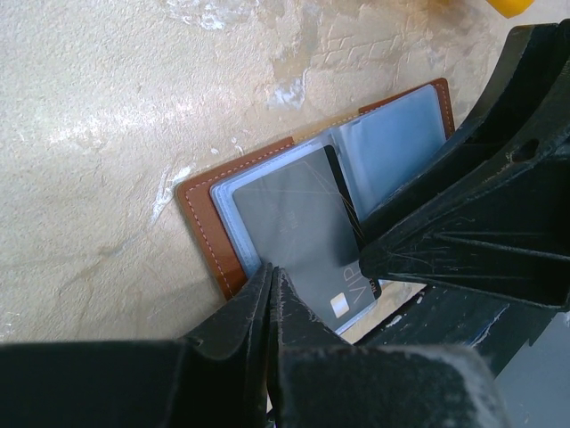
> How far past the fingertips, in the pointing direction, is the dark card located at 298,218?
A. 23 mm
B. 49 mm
A
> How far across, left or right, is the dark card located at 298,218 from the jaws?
right by 12 mm
